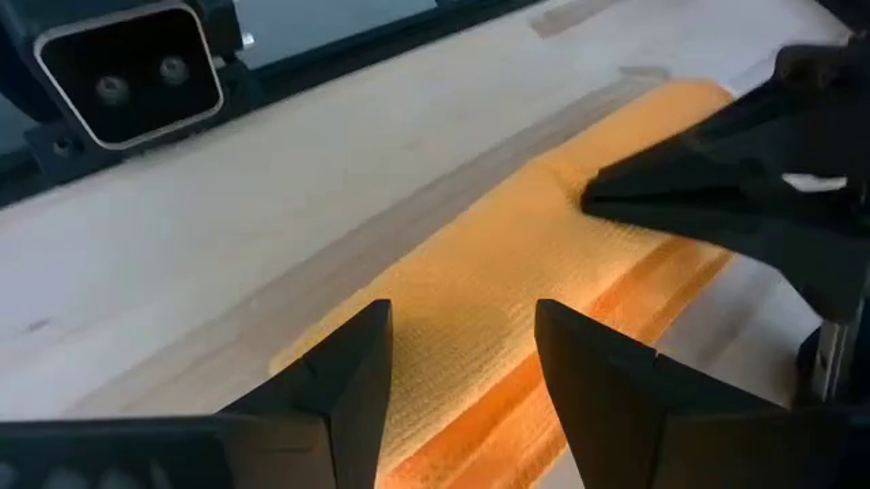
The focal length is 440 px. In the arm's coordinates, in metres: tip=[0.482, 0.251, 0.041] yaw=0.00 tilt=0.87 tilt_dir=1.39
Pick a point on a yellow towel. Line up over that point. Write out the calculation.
Yellow towel: pixel (521, 251)
Where the gripper would land: (458, 335)
Offset right in the image ≈ 0.023 m
Offset up in the image ≈ 0.029 m
Image right, in the arm's axes = (cos(yaw), sin(yaw)) = (cos(0.00), sin(0.00)) = (1.000, 0.000)
Image up, in the arm's axes = (-sin(yaw), cos(yaw)) = (0.000, 1.000)
Move = offset right × image right + offset up × image up = 0.023 × (1.000, 0.000) + 0.029 × (0.000, 1.000) = (0.023, 0.029) m
Goal = tip + move = (0.482, 0.251) + (0.023, 0.029) = (0.505, 0.280) m
Length of the move = √(0.023² + 0.029²) = 0.037 m
Already lined up (within 0.02 m)? 0.037 ≥ 0.02, so no
